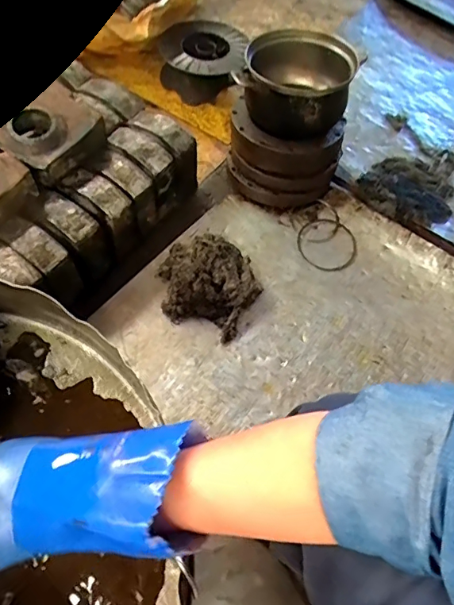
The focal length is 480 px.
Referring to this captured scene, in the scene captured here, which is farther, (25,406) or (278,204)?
(278,204)

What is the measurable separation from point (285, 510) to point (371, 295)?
0.700 metres

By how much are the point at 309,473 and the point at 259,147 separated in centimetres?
78.3

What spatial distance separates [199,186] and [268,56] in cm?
30.7

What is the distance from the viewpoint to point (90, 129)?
0.919 metres

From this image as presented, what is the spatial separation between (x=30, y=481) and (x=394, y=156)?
1.007m

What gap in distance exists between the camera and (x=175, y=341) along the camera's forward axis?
0.881m

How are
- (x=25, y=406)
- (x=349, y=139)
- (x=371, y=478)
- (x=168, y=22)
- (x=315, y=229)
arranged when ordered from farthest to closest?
(x=168, y=22)
(x=349, y=139)
(x=315, y=229)
(x=25, y=406)
(x=371, y=478)

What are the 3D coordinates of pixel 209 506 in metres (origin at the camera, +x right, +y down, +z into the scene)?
(-0.011, 0.129, 0.302)

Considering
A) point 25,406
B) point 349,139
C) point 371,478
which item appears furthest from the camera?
point 349,139

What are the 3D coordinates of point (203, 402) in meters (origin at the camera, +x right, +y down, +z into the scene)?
(-0.041, 0.175, 0.830)

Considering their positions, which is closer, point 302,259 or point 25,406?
point 25,406

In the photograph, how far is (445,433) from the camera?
25.6 centimetres

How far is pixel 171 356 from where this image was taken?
86.8cm

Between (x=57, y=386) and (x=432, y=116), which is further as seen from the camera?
(x=432, y=116)

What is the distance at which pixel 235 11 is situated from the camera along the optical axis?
5.323 feet

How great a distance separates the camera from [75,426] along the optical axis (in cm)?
53.4

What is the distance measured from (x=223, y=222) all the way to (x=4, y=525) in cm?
76.4

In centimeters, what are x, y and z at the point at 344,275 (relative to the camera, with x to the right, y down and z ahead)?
(23.3, -5.3, 94.7)

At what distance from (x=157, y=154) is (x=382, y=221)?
0.476 meters

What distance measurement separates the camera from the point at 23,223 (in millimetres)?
859

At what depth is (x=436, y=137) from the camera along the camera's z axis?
1.103 meters

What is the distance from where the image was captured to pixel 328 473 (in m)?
0.279
